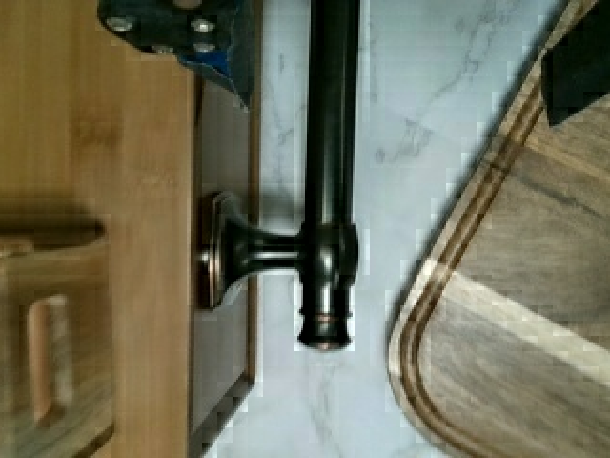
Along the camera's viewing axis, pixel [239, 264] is 25 centimeters out.
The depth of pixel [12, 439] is 17 centimeters.
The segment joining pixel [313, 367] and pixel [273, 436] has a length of 5 centimeters.
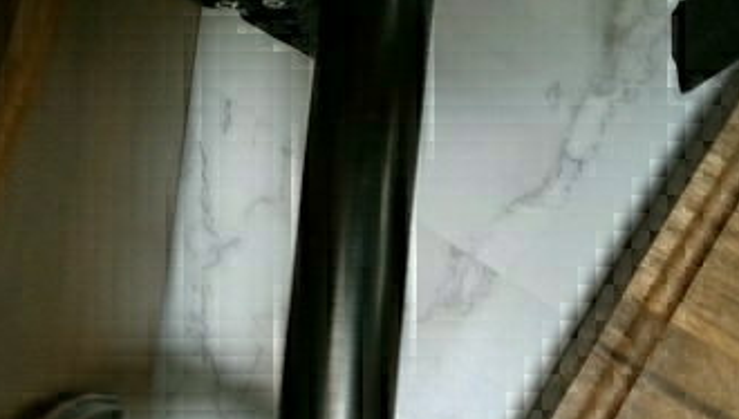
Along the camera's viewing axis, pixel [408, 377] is 20 centimeters out.
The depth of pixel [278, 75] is 21 centimeters.
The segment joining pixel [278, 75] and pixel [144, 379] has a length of 10 centimeters.
